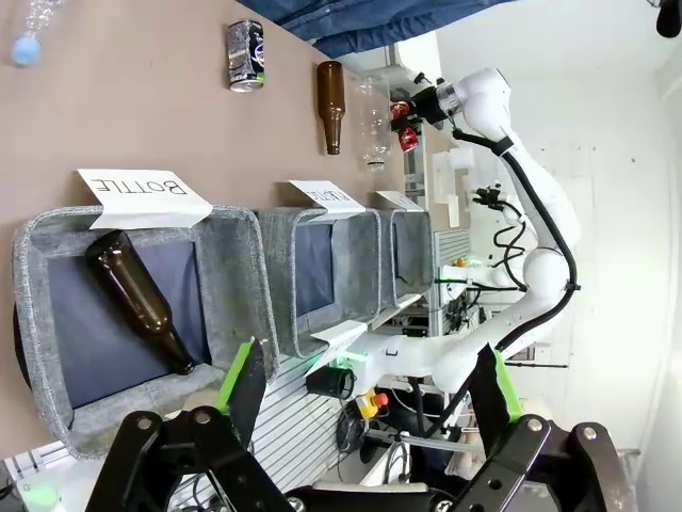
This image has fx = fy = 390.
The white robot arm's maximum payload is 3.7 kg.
I'd like the distance from the camera to the dark can at (244, 56). Answer: Close to 509 mm.
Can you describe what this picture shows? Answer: Seen sideways from a gripper's camera, a tan table holds bottles and cans beside a row of grey fabric bins with paper labels, with white robot arms in a white room behind.
distance from point (529, 28) to the dark can at (244, 56)? Answer: I get 3179 mm.
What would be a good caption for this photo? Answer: Robot arms work at a table with labelled grey fabric bins, bottles and cans.
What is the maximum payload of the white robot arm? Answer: The white robot arm's maximum payload is 3.7 kg.
Which is closer: point (101, 94), point (358, 386)? Answer: It's point (101, 94).
From the camera, how far is point (281, 438)? Answer: The camera is 868 mm from point (281, 438).
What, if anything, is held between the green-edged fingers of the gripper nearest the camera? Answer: The gripper nearest the camera is not holding anything.
